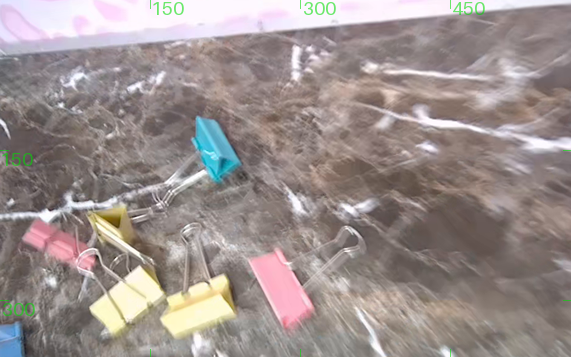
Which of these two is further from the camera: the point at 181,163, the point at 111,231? the point at 181,163
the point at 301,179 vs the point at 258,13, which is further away the point at 258,13
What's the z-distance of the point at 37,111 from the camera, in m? approximately 0.500 m
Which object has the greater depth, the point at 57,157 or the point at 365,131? the point at 57,157
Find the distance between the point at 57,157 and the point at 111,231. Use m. approximately 0.163 m
